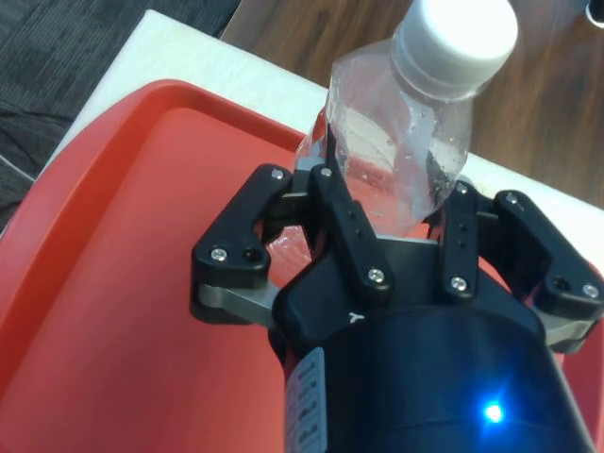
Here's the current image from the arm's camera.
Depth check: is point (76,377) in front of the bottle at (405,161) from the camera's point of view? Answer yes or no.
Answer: No
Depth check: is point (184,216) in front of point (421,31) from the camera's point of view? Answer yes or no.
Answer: No
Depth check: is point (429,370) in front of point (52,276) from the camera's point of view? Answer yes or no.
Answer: Yes
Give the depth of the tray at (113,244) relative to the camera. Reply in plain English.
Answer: About 36.5 centimetres.
